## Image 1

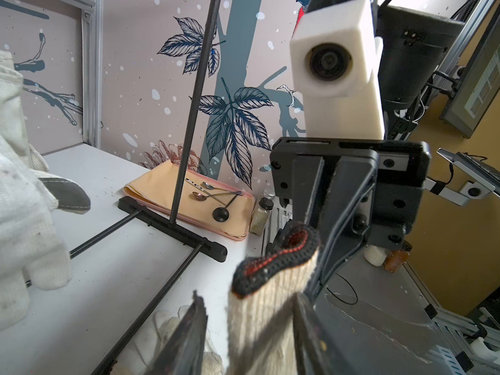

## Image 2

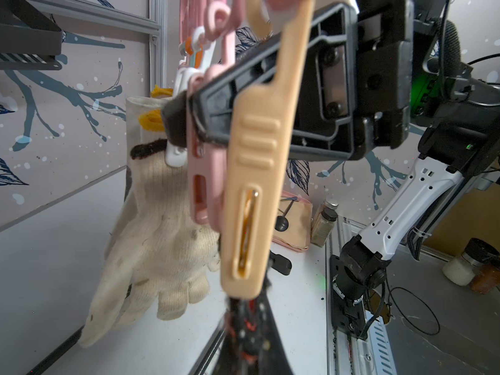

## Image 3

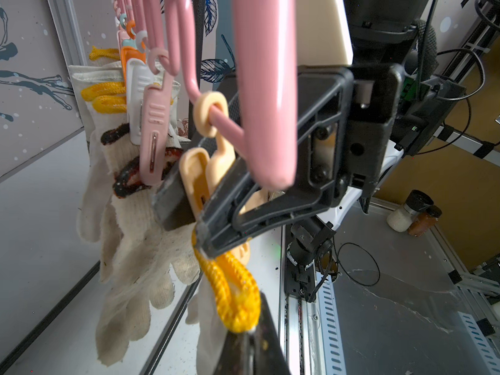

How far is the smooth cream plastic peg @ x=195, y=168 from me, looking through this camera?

8.6cm.

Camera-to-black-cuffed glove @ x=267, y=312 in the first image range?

8.1cm.

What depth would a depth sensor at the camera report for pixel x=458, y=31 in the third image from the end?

14.4cm.

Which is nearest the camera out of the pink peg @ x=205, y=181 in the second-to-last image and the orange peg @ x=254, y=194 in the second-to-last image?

The orange peg.

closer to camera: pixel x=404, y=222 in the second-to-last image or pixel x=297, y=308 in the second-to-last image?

Pixel x=404, y=222 in the second-to-last image.

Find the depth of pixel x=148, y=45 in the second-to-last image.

71.8cm.

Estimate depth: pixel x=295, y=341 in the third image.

41.5cm.

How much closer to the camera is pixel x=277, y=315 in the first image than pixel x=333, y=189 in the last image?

2.8cm.

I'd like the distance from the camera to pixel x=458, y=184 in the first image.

61.4cm.

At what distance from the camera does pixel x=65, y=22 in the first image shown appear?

61.1cm.

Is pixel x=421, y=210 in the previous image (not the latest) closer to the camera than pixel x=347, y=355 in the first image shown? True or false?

True.

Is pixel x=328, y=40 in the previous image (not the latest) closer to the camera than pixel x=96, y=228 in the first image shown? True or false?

True.

